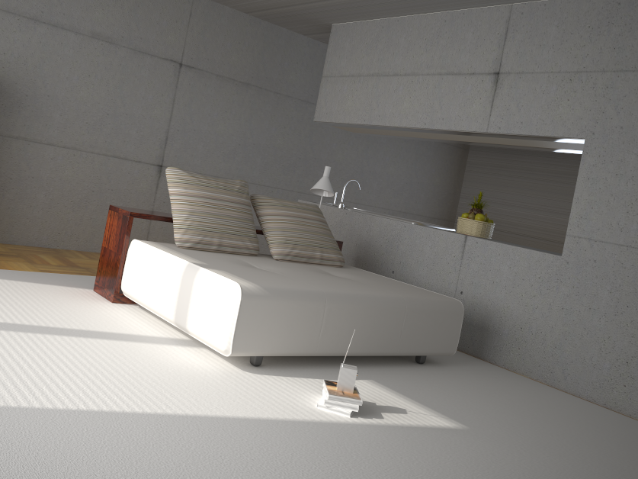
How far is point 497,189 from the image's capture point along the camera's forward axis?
10.8 meters

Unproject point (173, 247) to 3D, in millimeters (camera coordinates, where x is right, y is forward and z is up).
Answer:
(-1105, 5088, -60)

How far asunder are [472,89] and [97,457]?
4.87 meters

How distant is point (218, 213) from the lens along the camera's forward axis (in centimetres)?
534

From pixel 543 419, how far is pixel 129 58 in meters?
5.55

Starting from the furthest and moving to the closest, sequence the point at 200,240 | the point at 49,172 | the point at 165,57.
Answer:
1. the point at 165,57
2. the point at 49,172
3. the point at 200,240

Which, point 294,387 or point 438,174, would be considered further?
point 438,174

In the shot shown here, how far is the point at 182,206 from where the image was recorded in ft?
17.1

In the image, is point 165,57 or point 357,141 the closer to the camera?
point 165,57

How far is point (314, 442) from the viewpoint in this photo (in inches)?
126

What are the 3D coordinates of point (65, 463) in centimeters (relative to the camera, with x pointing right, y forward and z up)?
(-92, 247, -81)

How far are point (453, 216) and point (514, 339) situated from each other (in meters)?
5.81

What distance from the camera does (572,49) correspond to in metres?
5.54

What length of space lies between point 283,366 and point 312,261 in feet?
5.17

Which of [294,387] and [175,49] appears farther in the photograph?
[175,49]

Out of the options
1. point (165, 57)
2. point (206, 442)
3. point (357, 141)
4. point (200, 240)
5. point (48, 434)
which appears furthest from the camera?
point (357, 141)

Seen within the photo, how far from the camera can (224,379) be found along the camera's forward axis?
152 inches

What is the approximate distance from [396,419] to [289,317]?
906 millimetres

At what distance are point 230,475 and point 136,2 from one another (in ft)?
19.8

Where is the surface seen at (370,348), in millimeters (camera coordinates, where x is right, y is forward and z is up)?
(357, 4751, -754)

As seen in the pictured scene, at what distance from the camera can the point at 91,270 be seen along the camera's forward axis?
6.36 m

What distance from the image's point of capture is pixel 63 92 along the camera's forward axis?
6.94m

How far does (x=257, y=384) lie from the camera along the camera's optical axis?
388 cm
